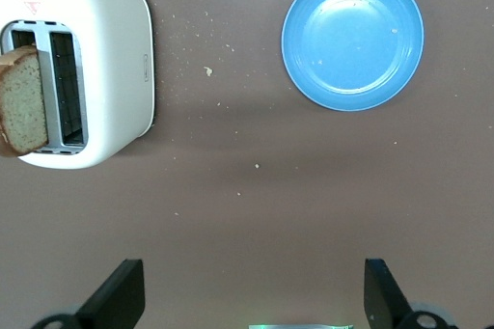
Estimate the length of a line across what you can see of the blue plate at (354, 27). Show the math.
Real size ≈ 19.7 cm
Edges: (282, 39), (423, 39)
Size in pixels = 423 - 282 = 141 px
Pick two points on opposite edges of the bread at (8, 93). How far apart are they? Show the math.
Real size ≈ 10.3 cm
Edges: (4, 54), (16, 156)
Size in pixels = sqrt((16 - 4)^2 + (156 - 54)^2) = 103 px
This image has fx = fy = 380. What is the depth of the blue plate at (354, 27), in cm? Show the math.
Depth = focal length * real size / size in pixels = 380 * 19.7 / 141 = 53.1 cm
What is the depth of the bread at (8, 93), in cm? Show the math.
Depth = focal length * real size / size in pixels = 380 * 10.3 / 103 = 38.0 cm
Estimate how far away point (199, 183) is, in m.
0.615
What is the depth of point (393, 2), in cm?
51.6
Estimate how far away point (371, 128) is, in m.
0.582
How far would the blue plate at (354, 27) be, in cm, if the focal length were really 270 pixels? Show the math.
Depth = focal length * real size / size in pixels = 270 * 19.7 / 141 = 37.7 cm
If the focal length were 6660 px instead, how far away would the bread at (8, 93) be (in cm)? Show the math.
Depth = focal length * real size / size in pixels = 6660 * 10.3 / 103 = 666.0 cm
